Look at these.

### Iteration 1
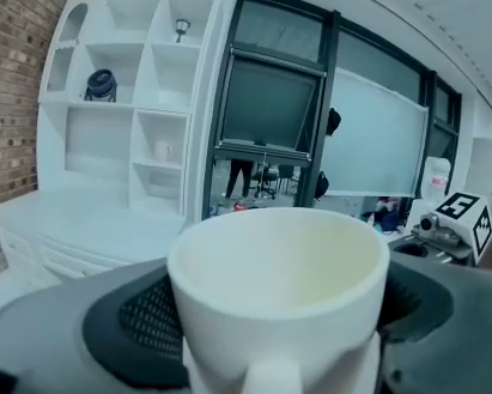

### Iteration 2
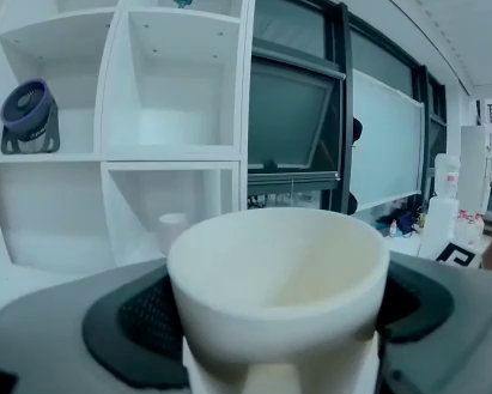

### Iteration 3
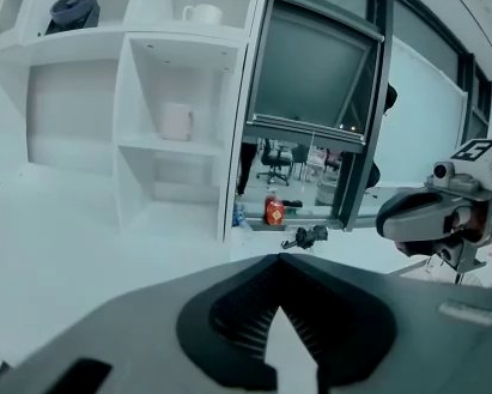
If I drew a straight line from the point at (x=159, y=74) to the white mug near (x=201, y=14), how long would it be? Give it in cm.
23 centimetres
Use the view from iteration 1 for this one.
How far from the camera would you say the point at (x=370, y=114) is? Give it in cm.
148 centimetres
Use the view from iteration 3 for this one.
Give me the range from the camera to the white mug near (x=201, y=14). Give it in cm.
32 centimetres
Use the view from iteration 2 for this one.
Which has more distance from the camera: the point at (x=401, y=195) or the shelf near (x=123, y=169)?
The point at (x=401, y=195)
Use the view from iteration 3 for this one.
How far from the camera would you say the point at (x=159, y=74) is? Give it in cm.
48 centimetres
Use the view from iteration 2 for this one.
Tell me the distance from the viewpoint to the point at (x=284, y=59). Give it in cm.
88 centimetres
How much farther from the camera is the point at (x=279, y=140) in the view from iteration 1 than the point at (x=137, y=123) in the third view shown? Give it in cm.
114 centimetres
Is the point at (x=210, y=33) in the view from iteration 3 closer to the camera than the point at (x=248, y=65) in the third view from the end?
Yes
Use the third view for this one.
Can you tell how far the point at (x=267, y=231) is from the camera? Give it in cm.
123 centimetres
